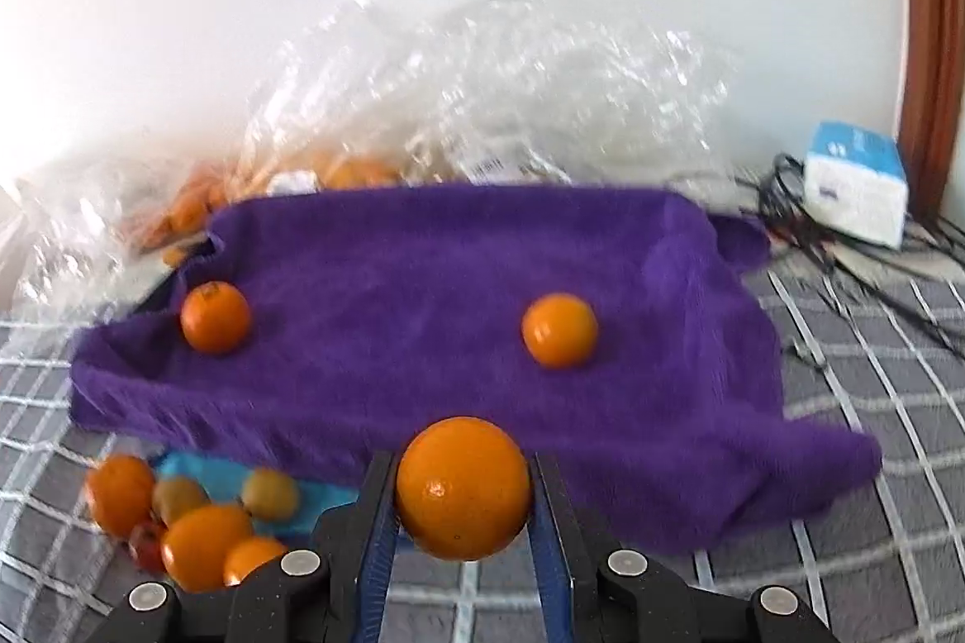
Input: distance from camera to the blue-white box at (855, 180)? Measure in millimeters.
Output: Approx. 282 mm.
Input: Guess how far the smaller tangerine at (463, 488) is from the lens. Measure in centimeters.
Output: Approx. 9.9 cm.
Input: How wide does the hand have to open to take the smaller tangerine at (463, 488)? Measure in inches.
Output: Approx. 1.1 in.
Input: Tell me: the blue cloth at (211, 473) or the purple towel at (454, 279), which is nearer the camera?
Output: The blue cloth.
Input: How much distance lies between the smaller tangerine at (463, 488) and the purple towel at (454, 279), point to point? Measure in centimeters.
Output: Approx. 21.4 cm.
